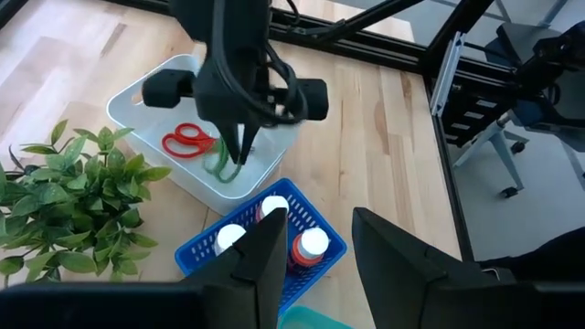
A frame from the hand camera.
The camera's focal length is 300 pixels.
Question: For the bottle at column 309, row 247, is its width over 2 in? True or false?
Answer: False

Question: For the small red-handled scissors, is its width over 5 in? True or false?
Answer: False

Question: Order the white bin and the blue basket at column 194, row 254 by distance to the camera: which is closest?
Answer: Of the two, the white bin and the blue basket at column 194, row 254, the one nearest the camera is the blue basket.

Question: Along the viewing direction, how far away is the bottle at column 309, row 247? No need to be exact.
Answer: The range from the camera to the bottle at column 309, row 247 is 11 in.

